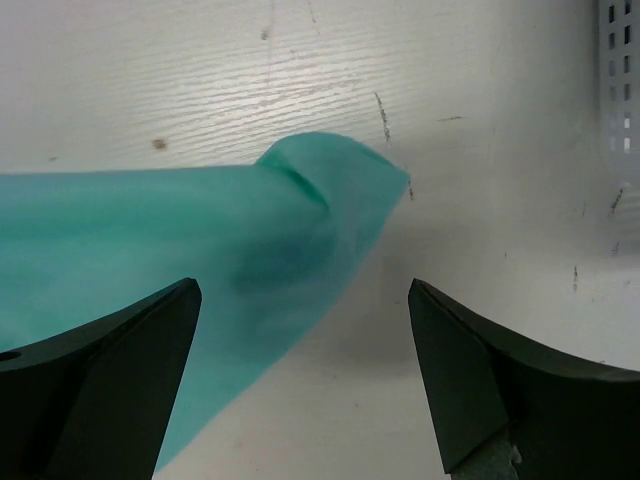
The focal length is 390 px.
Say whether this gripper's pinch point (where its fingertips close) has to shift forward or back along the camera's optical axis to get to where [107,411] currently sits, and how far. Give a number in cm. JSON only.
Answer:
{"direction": "back", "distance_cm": 6.4}

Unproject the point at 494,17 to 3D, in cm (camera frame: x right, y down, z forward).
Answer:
(8.0, -10.6, 17.9)

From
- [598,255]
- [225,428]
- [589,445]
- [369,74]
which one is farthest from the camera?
[225,428]

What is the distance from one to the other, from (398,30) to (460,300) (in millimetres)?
140

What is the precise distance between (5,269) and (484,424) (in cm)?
24.3

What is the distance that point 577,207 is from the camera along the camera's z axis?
201 mm

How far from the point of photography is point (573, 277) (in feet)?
0.691

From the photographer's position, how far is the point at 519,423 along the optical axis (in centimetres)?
6.9

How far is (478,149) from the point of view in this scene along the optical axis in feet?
0.636

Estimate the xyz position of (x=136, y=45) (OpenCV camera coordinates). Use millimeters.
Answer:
(-87, -94, 182)

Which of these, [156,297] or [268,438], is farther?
[268,438]

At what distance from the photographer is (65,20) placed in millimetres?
180

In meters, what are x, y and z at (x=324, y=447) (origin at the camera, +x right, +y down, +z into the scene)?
(0.003, 0.124, 0.239)

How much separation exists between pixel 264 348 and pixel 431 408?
4.68 inches

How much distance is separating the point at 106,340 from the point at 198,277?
12.6 cm

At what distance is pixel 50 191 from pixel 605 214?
0.288 metres

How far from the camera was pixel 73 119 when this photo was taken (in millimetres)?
191

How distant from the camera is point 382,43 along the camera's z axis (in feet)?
0.597

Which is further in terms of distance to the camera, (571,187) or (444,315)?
(571,187)

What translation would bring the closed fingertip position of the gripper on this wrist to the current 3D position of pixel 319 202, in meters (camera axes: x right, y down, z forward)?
(0.006, -0.039, 0.049)

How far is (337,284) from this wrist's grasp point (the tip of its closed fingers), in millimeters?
65

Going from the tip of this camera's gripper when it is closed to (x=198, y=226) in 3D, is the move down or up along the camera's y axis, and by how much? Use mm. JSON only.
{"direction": "up", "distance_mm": 27}

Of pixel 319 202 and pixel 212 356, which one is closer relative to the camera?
pixel 319 202

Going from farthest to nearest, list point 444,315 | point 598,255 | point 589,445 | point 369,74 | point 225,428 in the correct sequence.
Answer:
point 225,428
point 598,255
point 369,74
point 444,315
point 589,445

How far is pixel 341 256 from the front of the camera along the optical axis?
0.208 meters

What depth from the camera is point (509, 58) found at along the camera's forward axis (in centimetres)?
18.3

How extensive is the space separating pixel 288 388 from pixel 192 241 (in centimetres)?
10.1
